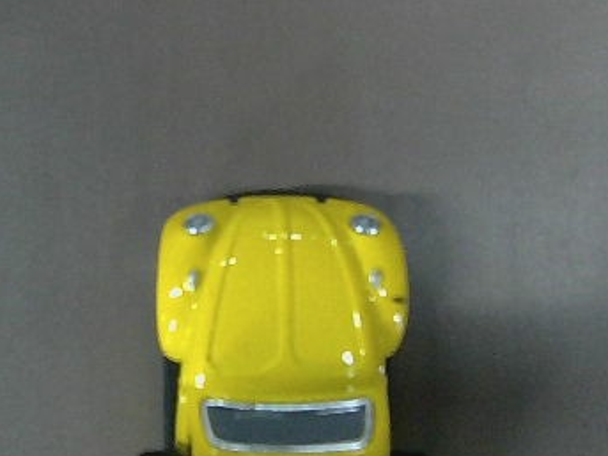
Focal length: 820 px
How far is it from the spot at pixel [509, 125] over to the spot at pixel [552, 141], in centimetres?
~1.0 cm

Can you measure the spot at pixel [16, 350] to the spot at pixel [123, 61], in centimetres?
~6.5 cm

Calculate the distance from the spot at pixel [139, 334] to the spot at pixel [321, 68]. (Unit: centimetres)
~6.8 cm

What's the distance from my viewpoint to the spot at pixel [321, 68], in centimetres?
~17.1 cm

